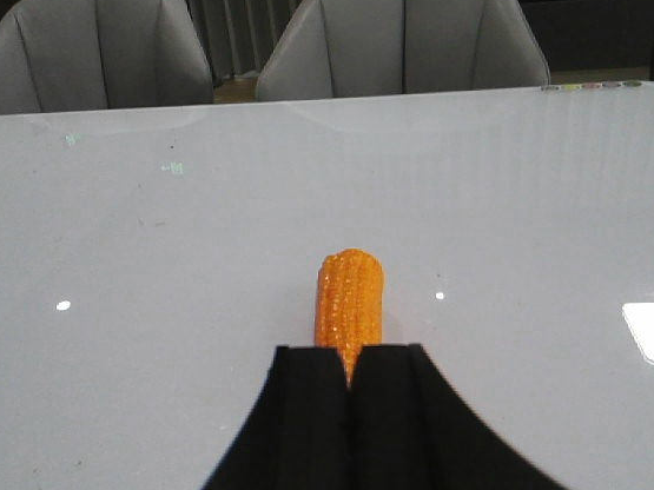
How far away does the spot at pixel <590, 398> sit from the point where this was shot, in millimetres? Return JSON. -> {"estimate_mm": 333}
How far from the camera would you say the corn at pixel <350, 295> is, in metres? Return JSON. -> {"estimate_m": 0.368}
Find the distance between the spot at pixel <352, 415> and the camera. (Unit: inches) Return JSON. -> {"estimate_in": 3.7}
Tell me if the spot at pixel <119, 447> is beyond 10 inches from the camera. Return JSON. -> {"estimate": true}
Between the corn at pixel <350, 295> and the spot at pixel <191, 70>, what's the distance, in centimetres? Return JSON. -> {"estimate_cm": 87.0}
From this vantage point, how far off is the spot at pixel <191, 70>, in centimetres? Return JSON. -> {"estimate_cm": 111.0}
